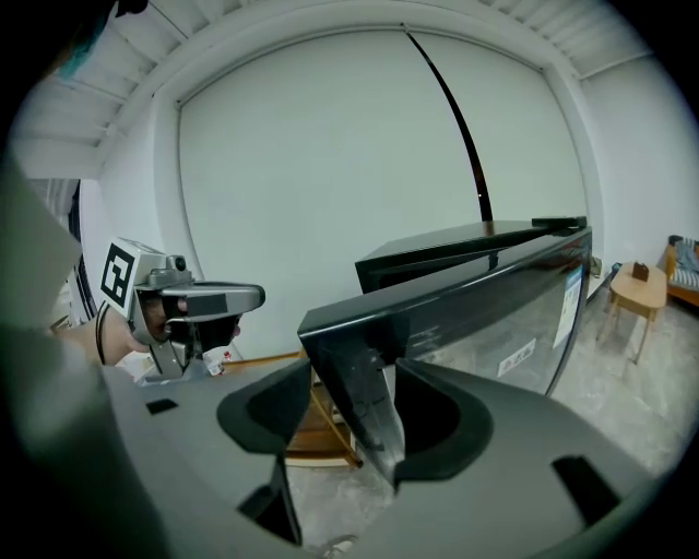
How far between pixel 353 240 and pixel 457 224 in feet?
1.977

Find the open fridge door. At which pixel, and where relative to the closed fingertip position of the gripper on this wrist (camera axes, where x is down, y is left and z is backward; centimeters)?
(493,318), offset (-2.5, -10.9, 1.0)

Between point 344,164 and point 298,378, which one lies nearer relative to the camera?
point 298,378

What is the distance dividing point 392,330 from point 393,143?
97.8cm

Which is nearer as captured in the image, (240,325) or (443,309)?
(443,309)

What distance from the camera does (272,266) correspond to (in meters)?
0.850

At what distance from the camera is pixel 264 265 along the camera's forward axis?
0.847 m

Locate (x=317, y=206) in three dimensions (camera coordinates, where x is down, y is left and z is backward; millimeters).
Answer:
(-367, 176, -783)

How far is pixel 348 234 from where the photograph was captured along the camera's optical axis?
0.823 metres

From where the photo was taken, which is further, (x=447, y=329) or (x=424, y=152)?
(x=424, y=152)

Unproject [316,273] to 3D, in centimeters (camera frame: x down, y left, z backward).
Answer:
(-3.2, 19.3, -86.7)

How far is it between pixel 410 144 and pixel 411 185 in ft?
0.760

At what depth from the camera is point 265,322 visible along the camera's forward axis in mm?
927

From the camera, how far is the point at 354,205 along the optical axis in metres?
0.788

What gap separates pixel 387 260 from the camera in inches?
10.88

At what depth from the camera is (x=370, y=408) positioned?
10.5 centimetres

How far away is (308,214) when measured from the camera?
0.791 m

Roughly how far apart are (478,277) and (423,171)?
91.4 centimetres
